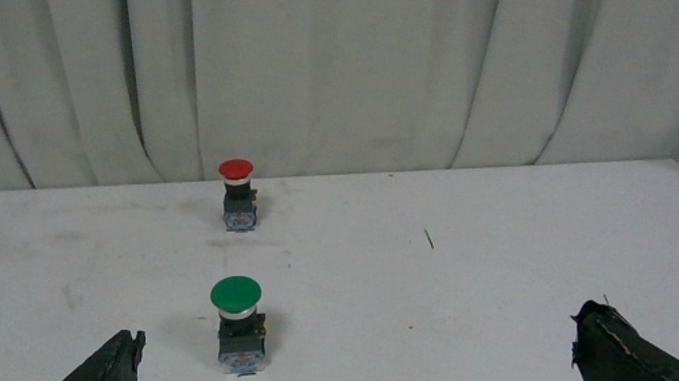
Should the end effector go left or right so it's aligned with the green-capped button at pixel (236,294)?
left
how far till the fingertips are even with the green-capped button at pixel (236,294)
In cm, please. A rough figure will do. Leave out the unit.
24
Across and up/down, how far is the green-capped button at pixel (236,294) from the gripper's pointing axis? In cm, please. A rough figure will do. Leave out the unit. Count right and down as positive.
(-5, 19)
